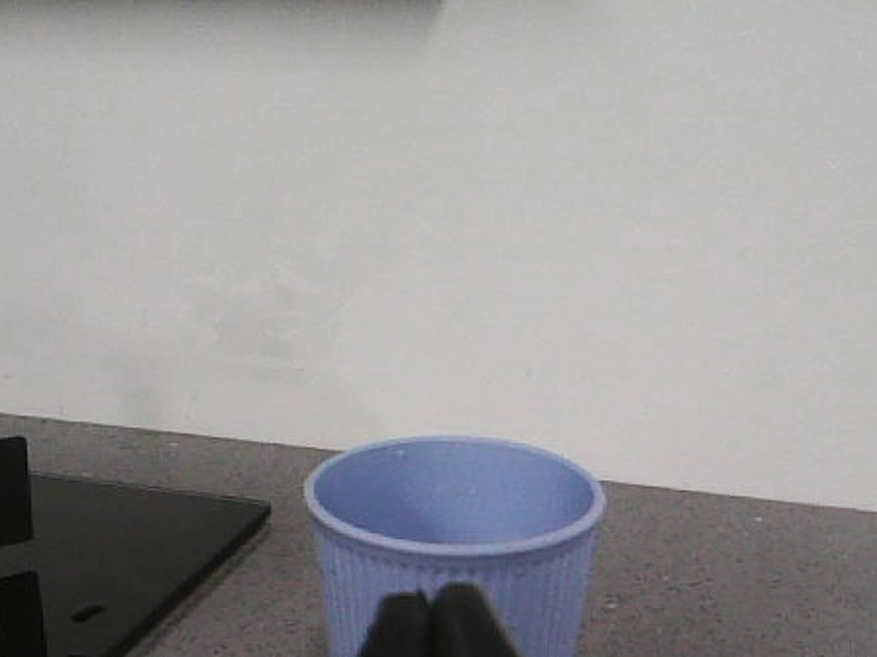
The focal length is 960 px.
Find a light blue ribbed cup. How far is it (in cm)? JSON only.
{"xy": [424, 512], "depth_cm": 30.5}
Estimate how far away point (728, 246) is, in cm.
51.2
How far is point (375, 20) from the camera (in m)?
0.53
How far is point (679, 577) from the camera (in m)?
0.45
